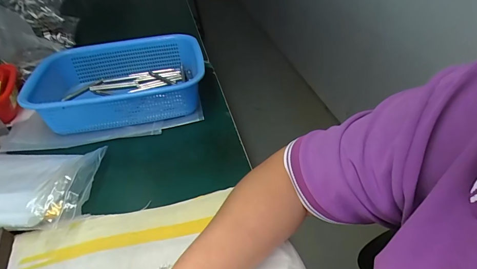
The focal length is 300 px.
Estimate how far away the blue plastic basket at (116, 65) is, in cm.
55.2
